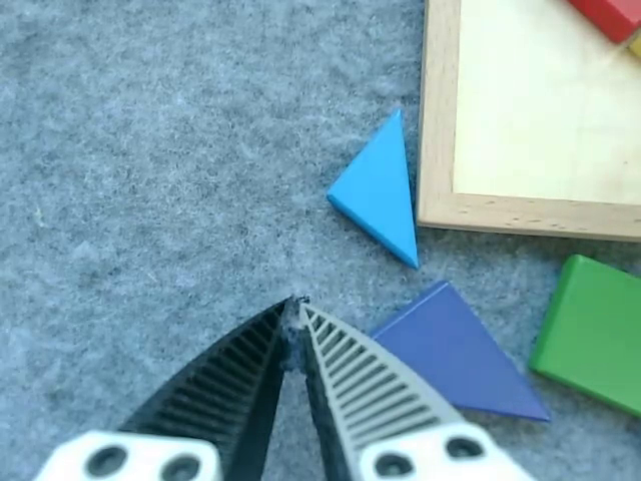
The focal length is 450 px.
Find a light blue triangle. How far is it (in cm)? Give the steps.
Pixel: (380, 191)
Opposite edges: (327, 197), (409, 188)
Size in the image = sqrt((409 - 327)**2 + (197 - 188)**2) = 82 px
Physical size ~ 2.3 cm
Distance from the camera = focal length * physical size / size in the image = 450 * 2.3 / 82 = 12.6 cm
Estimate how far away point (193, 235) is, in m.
0.14
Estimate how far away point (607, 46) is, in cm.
13.5
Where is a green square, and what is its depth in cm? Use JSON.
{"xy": [591, 332], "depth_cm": 11.9}
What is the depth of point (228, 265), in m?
0.14
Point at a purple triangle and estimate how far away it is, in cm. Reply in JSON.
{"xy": [451, 351], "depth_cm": 11.9}
